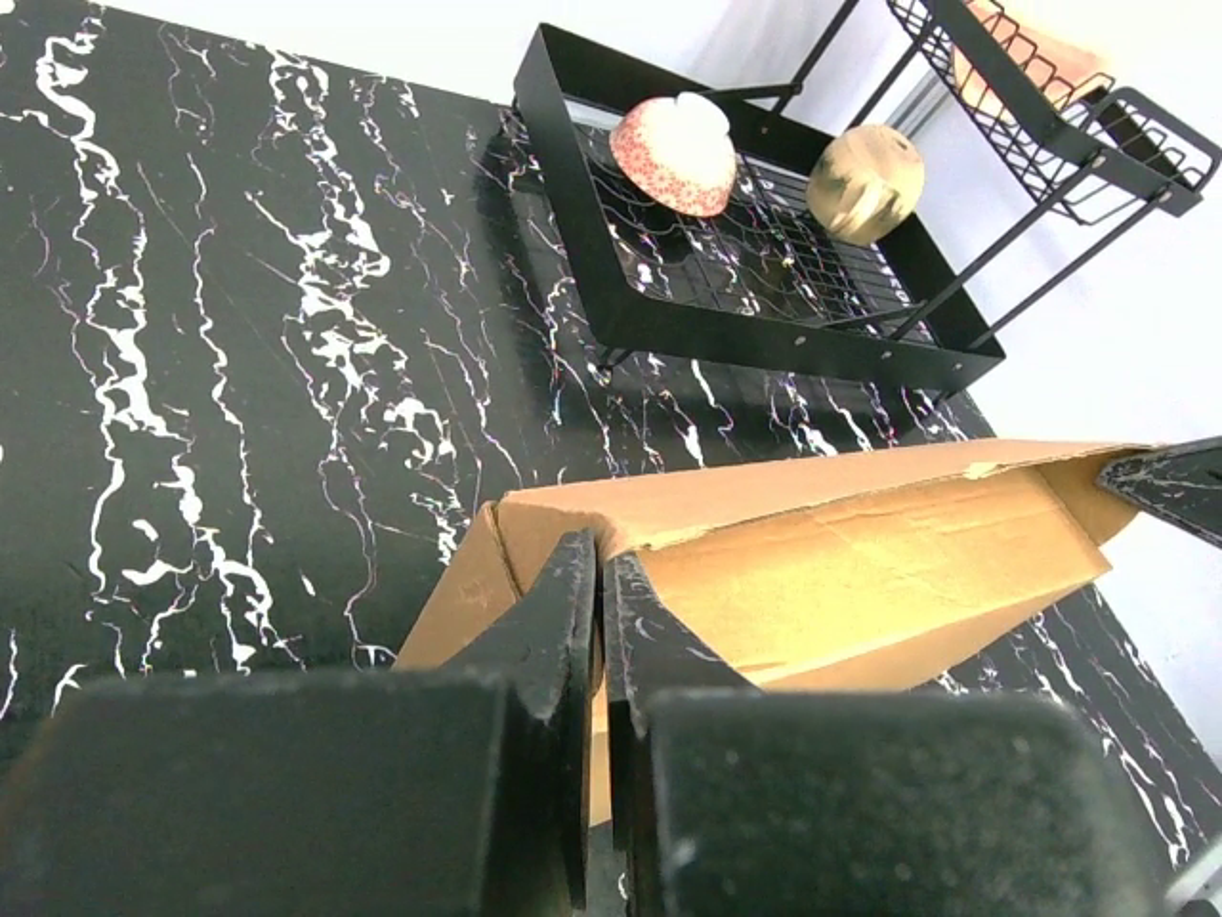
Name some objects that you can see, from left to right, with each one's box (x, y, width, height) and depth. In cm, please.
black metal rack: [516, 0, 706, 395]; 66.1 cm
red and white bowl: [609, 94, 128, 124]; 59.0 cm
beige round object: [806, 126, 118, 120]; 67.3 cm
beige round object: [953, 0, 158, 124]; 56.1 cm

